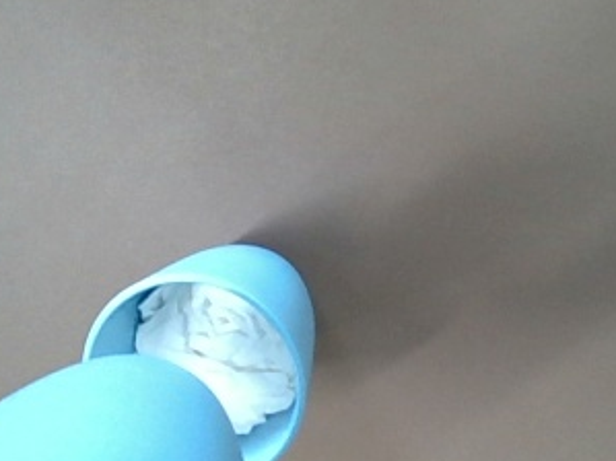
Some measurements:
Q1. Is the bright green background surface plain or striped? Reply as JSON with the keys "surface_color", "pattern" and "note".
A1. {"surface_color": "brownish grey", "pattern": "plain", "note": "The surface is not bright green."}

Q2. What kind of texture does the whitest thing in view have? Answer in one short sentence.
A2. It is crumpled, with many folds and wrinkles.

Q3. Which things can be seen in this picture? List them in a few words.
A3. Light blue cup-like container, white crumpled material, another rounded light blue object

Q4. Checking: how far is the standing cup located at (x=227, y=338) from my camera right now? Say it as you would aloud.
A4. Thirty-two centimetres

